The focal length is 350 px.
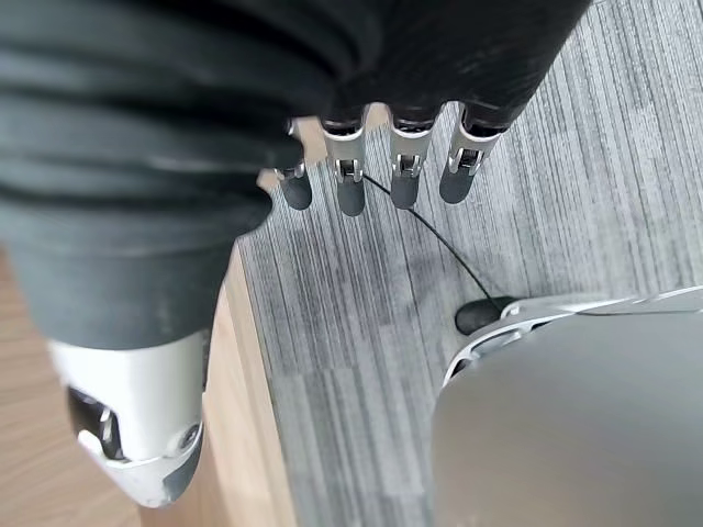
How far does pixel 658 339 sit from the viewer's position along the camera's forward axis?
0.527 ft

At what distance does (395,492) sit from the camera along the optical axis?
0.655 metres

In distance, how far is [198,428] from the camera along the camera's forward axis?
0.271 feet

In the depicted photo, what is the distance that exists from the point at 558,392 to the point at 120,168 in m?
0.189

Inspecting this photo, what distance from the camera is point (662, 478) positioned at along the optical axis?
10.9cm

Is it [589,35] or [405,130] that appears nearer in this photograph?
[405,130]

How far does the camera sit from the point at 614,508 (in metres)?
0.109

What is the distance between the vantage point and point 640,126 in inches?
19.78

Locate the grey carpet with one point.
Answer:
[527, 198]

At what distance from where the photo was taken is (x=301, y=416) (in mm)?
708

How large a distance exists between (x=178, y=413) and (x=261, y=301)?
65.8 cm

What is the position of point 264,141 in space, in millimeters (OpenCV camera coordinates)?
(-12, -24, 58)

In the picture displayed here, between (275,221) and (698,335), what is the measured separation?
2.065 ft

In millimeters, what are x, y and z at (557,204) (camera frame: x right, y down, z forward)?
(347, -122, 543)

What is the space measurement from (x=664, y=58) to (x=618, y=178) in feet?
0.586

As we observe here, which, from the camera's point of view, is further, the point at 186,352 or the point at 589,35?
the point at 589,35

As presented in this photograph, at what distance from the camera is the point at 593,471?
0.408ft

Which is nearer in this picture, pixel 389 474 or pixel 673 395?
pixel 673 395
